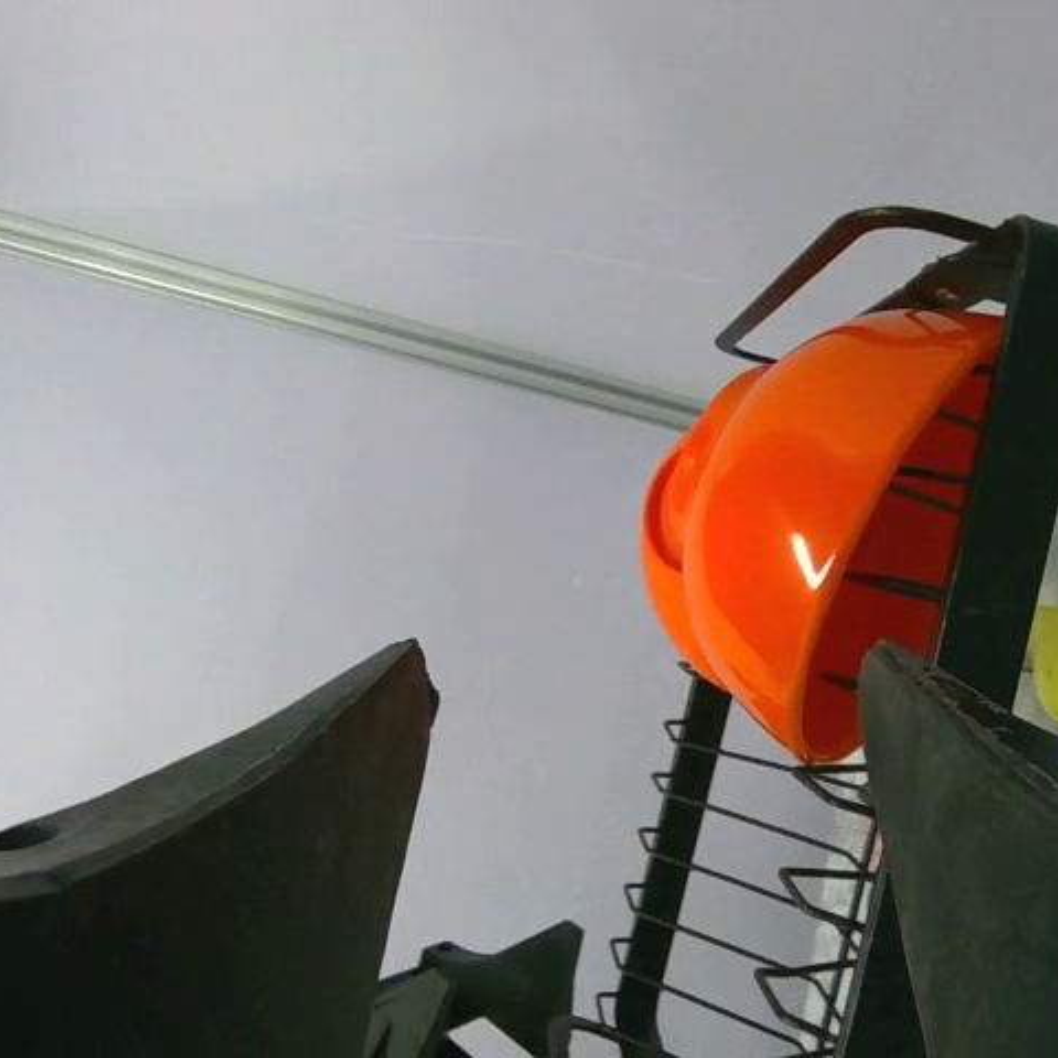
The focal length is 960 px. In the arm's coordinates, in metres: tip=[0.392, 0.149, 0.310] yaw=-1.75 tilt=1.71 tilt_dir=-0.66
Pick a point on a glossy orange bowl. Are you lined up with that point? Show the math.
Glossy orange bowl: pixel (843, 452)
Where the gripper would land if it went straight down: right of the picture
Gap right in the picture ~ 0.031 m (measured in the arm's xy plane; from this camera angle, the point appears left of the landing spot)
Gap up in the picture ~ 0.043 m
Picture right, in the arm's axes = (cos(yaw), sin(yaw)) = (cos(-1.75), sin(-1.75)) = (-0.178, -0.984)
Picture up, in the arm's axes = (-sin(yaw), cos(yaw)) = (0.984, -0.178)
Move = gap right * picture right + gap up * picture up = 0.031 * (-0.178, -0.984) + 0.043 * (0.984, -0.178) = (0.037, -0.038) m
Goal = tip + move = (0.392, 0.149) + (0.037, -0.038) = (0.429, 0.111) m
Distance to move = sqrt(0.037**2 + (-0.038)**2) = 0.053 m
Lined up (within 0.02 m)? 0.053 >= 0.02, so no
